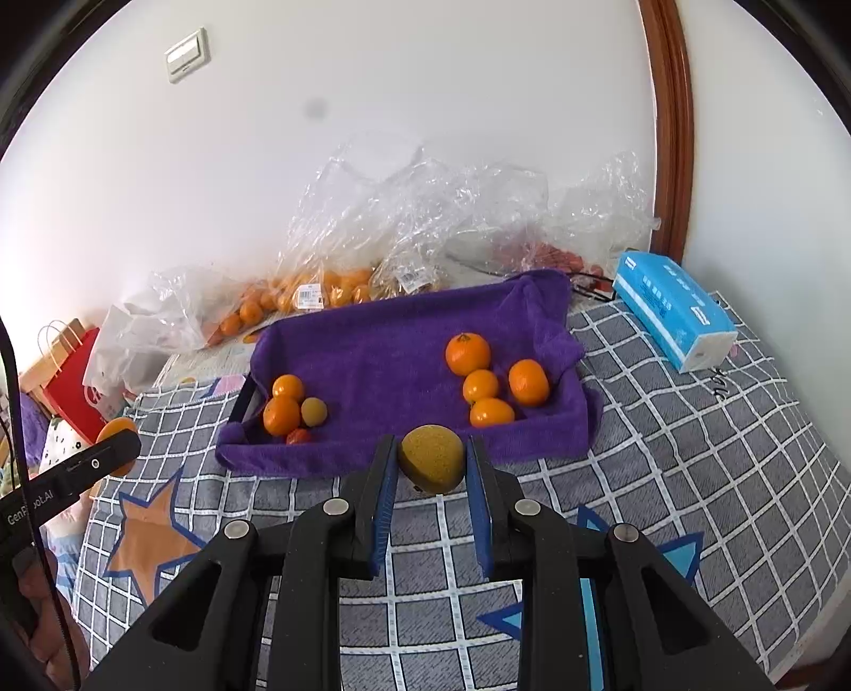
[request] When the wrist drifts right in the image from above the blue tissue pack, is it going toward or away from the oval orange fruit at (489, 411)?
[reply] Away from
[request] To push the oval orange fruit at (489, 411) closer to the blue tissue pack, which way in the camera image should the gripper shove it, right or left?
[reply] Right
